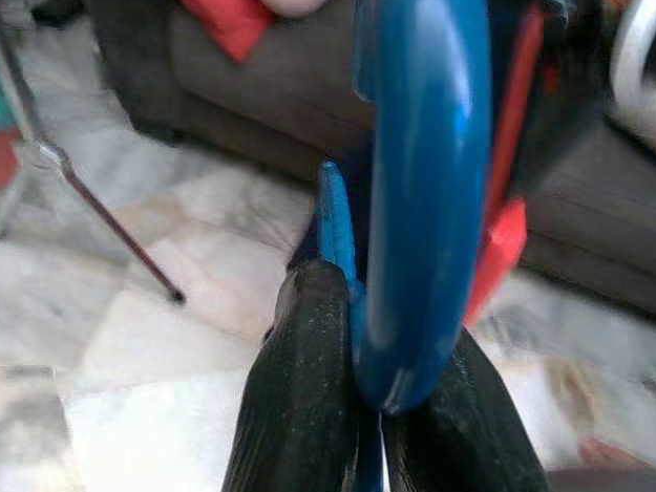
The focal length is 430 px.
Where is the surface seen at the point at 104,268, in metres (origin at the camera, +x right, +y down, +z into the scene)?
(-0.487, 0.048, 0.929)

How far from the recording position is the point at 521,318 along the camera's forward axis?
109.7 centimetres

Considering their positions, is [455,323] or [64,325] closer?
[455,323]

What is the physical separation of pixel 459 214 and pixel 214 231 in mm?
1046

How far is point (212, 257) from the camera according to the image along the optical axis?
100.3 cm

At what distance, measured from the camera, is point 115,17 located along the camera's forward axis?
918 mm

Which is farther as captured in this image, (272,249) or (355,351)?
(272,249)

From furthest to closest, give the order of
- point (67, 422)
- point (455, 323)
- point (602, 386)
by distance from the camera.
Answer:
1. point (602, 386)
2. point (67, 422)
3. point (455, 323)

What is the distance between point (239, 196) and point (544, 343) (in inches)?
33.90

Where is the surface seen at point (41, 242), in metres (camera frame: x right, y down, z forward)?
(-0.626, -0.007, 0.931)

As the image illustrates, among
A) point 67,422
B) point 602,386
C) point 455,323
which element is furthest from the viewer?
point 602,386

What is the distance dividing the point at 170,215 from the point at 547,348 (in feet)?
3.232

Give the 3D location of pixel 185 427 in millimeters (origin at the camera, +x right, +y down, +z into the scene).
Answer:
(-262, 332, 782)

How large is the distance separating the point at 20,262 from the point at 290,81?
26.86 inches

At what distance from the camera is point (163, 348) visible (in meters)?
0.855

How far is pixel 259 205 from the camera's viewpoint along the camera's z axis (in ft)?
3.728

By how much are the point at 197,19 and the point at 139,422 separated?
2.560 ft

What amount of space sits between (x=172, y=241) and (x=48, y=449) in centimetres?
46.8

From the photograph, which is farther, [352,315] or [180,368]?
[180,368]

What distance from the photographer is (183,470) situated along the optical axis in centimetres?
74.2

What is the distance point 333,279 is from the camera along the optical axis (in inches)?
3.06

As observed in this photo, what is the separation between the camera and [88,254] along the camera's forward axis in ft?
3.083

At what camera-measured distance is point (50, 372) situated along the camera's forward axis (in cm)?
78.6
